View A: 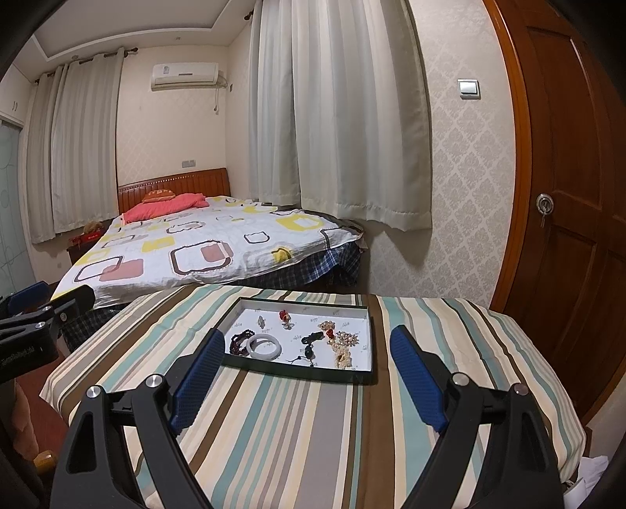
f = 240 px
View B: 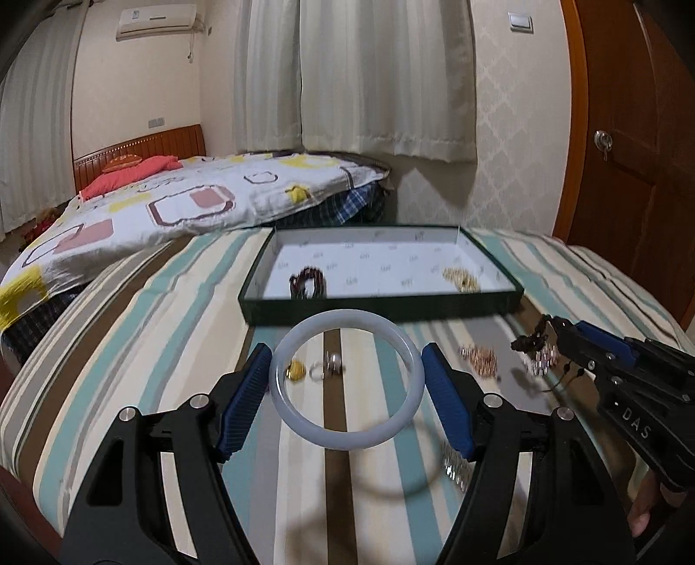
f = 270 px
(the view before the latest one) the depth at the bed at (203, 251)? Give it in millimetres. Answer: approx. 946 millimeters
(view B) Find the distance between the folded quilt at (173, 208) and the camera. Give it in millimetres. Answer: approx. 616 millimeters
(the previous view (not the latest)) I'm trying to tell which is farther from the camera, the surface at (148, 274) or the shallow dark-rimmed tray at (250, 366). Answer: the surface at (148, 274)
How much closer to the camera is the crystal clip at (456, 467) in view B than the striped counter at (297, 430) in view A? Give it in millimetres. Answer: 157 millimeters
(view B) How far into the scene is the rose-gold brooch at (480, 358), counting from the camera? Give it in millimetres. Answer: approx. 224 millimeters
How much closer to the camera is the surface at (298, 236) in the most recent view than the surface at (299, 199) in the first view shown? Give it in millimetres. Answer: 1123 millimeters
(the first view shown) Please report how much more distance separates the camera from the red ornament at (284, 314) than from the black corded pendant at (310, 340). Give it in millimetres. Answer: approx. 87 millimeters
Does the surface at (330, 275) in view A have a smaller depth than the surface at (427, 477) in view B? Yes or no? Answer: no
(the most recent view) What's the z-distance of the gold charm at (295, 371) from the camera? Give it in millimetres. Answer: approx. 218 millimeters
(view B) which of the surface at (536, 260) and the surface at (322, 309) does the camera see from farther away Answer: the surface at (536, 260)
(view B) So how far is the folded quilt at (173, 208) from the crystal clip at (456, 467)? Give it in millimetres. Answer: approx. 805 millimeters
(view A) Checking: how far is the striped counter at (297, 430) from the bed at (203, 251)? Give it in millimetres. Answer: approx. 832 millimeters
